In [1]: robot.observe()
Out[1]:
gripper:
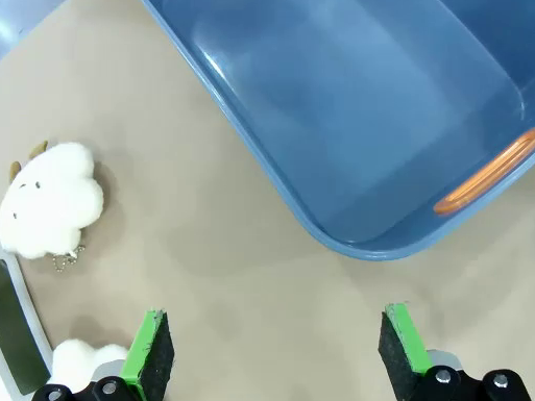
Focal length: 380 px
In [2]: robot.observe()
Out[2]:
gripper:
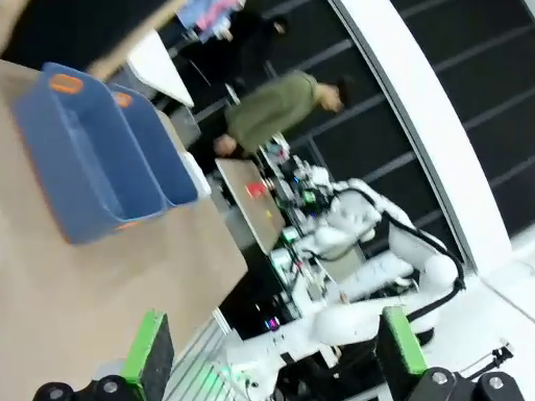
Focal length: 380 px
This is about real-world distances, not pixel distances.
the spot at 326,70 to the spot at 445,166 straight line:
221.2 centimeters
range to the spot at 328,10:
517.5 centimeters
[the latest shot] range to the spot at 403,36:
480.8 centimeters
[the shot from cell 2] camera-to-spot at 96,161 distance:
66.7 centimeters
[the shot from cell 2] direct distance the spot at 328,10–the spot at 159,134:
523.5 centimeters
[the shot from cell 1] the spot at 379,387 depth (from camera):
22.5 centimeters
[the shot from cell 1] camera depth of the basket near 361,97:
25.4 centimeters
